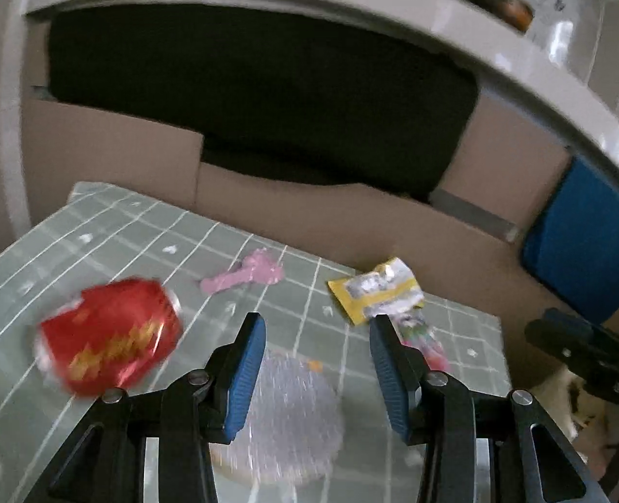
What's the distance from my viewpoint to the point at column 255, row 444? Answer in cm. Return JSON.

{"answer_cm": 17.1}

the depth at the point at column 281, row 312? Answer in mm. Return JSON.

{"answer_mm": 284}

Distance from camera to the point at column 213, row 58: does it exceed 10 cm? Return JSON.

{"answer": true}

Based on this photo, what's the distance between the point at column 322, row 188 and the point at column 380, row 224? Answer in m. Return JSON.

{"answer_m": 0.082}

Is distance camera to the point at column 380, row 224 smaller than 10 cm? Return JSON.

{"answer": false}

